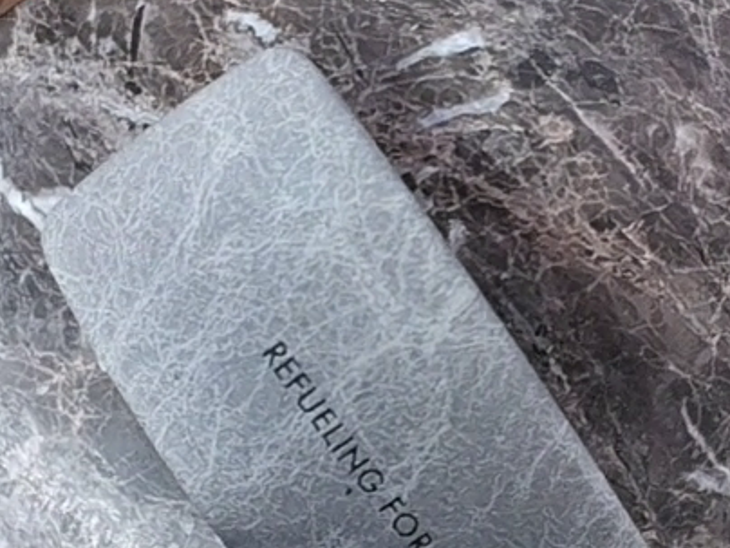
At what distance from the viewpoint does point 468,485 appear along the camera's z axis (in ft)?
0.34

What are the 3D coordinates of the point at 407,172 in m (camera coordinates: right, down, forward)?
(0.010, -0.024, 0.143)

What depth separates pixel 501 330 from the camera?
0.11 m

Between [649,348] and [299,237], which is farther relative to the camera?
[649,348]

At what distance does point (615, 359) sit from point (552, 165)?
0.159 ft

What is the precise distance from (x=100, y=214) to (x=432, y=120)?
7.8 cm

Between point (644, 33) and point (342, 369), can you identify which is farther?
point (644, 33)

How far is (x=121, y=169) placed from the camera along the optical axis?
0.365ft

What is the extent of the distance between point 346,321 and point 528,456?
0.131ft

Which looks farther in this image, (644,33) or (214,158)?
(644,33)

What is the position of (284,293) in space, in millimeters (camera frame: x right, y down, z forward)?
(-14, 3, 107)

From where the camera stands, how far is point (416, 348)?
105mm

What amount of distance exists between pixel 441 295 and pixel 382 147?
52mm

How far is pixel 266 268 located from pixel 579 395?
79mm

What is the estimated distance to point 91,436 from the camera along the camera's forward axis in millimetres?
142

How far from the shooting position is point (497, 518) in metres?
0.10

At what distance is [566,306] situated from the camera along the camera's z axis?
139mm

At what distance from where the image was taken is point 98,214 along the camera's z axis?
111mm

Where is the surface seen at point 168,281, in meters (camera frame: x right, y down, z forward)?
(-0.036, 0.001, 0.109)

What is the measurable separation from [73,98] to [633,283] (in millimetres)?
150

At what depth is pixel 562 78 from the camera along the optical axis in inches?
5.62
